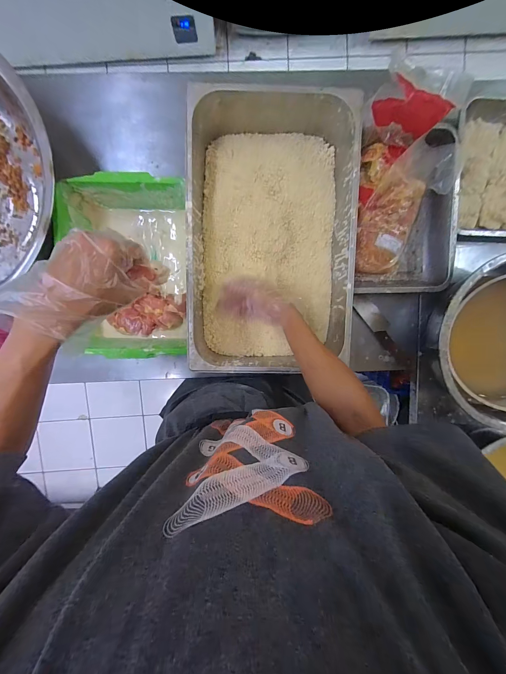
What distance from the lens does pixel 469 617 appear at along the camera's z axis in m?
0.20

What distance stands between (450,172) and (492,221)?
0.24m

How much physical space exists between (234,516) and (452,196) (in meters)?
0.76

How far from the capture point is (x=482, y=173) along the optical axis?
0.70m

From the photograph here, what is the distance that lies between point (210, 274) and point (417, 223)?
512 millimetres

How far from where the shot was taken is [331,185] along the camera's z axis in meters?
0.61

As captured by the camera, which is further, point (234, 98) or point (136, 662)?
point (234, 98)

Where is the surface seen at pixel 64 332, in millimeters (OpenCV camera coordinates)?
(-195, -5, 282)

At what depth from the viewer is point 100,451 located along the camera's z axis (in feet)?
5.70

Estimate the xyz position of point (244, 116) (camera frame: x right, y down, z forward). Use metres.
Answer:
(-0.018, -0.454, 0.560)

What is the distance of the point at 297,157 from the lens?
1.996 ft

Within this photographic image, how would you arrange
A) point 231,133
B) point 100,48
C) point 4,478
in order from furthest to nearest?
1. point 100,48
2. point 231,133
3. point 4,478

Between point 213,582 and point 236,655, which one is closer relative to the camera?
point 236,655

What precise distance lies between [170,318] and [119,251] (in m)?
0.34

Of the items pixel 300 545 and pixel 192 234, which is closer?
pixel 300 545

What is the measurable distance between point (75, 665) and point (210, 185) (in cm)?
68.5

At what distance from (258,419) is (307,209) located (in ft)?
1.60

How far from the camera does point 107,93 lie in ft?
2.03

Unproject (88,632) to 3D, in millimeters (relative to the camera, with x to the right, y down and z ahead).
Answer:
(-92, 165, 152)

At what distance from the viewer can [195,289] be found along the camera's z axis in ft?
1.79

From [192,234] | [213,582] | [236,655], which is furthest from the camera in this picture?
[192,234]

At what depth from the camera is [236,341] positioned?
0.64 metres

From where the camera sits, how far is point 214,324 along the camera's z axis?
628 mm
